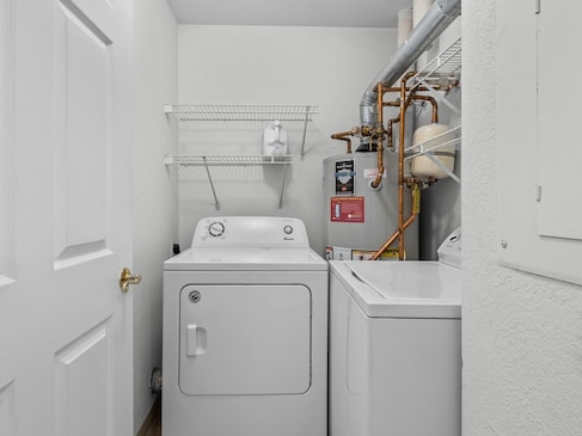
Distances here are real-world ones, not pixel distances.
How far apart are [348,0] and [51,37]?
80.6 inches

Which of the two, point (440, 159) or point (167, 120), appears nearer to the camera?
point (440, 159)

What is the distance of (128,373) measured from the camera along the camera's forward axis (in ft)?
3.43

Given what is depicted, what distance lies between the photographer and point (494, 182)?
77 cm

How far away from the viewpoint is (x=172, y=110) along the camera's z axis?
6.95 ft

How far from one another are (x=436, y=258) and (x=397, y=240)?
34 cm

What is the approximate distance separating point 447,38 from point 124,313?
2139mm

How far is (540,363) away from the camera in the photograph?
63 cm

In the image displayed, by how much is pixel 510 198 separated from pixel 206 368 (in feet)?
4.67

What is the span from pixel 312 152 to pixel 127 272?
5.88 ft

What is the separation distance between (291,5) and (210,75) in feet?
2.43

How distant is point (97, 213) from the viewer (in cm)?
84

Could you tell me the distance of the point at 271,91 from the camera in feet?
8.04

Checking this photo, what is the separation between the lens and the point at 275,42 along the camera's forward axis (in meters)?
2.45

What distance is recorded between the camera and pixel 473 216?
33.4 inches

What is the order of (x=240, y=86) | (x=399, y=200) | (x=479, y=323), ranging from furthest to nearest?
(x=240, y=86), (x=399, y=200), (x=479, y=323)

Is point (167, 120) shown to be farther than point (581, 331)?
Yes

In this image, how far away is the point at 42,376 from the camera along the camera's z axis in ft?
2.07

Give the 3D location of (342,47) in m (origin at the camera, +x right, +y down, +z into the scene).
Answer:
(0.39, -1.31, 2.50)

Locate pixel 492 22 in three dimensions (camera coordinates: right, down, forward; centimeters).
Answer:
(45, -44, 75)

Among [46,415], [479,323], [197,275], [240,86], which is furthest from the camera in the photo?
[240,86]

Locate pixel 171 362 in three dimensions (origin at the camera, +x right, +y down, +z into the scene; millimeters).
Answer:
(-572, 686, 1549)
